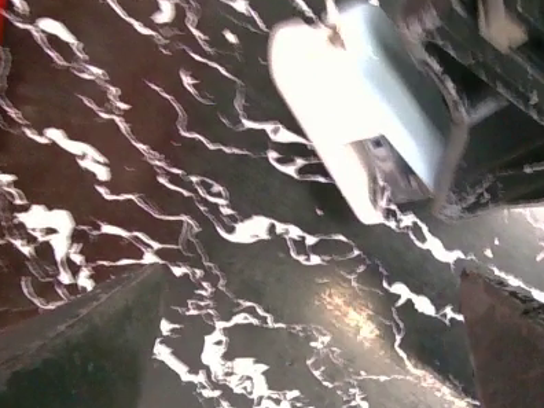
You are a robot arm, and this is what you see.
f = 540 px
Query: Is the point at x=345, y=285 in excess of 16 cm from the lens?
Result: yes
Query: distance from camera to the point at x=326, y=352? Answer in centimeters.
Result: approx. 32.7 cm
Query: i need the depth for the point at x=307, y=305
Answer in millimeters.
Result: approx. 330 mm
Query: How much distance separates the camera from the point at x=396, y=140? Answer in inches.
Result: approx. 7.8 in
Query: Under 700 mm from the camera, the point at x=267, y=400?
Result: yes
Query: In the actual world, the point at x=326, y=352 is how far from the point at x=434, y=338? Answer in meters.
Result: approx. 0.066 m
